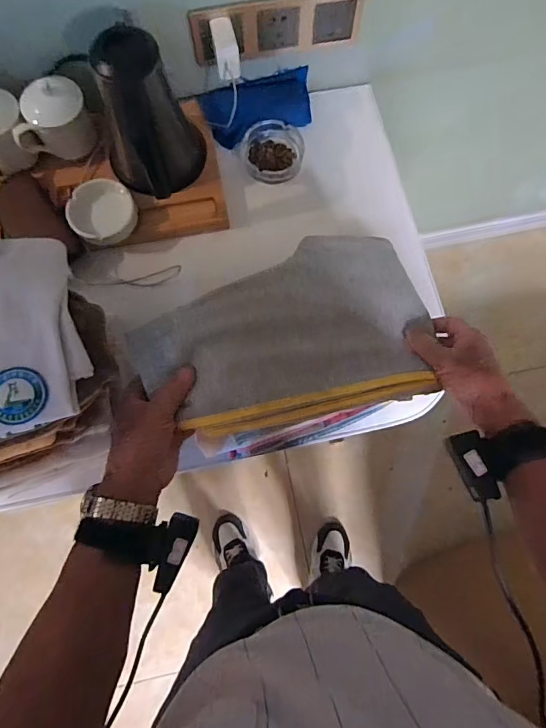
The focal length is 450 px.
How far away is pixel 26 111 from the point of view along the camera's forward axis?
65.3cm

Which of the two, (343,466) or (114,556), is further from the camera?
(343,466)

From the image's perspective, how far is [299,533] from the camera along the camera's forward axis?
4.410 feet

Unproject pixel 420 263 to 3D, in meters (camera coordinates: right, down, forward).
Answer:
(0.237, -0.163, 0.712)

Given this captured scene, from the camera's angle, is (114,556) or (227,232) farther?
(227,232)

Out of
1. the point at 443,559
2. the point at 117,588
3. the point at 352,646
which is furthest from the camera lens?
the point at 443,559

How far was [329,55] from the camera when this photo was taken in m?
0.797

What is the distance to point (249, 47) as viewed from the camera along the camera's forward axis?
0.679 metres

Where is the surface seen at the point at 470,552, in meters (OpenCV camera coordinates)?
(0.557, 0.526, 1.283)

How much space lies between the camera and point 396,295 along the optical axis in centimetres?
55.1

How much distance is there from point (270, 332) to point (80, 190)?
16.30 inches

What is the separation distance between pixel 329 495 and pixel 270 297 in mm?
978

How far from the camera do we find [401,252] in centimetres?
72.4

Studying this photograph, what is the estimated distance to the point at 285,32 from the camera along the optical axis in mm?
669

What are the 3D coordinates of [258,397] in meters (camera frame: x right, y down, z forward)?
(-0.015, 0.034, 0.486)

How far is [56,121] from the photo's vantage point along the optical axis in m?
0.663

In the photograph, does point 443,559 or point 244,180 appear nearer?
point 244,180

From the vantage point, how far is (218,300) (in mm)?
526

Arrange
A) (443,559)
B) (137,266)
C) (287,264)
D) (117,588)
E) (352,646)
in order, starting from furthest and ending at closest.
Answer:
(443,559)
(137,266)
(287,264)
(117,588)
(352,646)

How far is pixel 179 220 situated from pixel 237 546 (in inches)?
36.19

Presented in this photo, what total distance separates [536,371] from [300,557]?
0.976 m

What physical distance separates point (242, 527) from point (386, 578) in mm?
437

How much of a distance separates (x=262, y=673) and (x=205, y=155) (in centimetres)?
70.3
